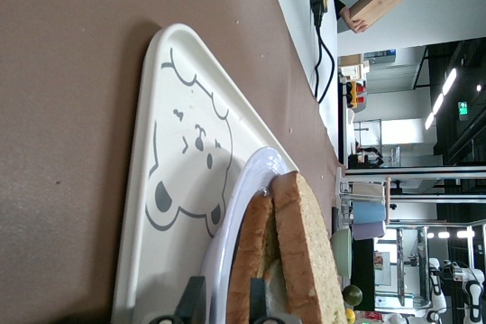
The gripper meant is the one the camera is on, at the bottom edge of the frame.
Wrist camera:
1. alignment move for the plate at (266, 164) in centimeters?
right 2 centimetres, then up 6 centimetres
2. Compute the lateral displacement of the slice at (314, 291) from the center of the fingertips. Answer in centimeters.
right 5 centimetres
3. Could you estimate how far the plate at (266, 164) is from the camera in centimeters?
about 25 centimetres
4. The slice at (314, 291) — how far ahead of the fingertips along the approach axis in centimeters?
about 5 centimetres
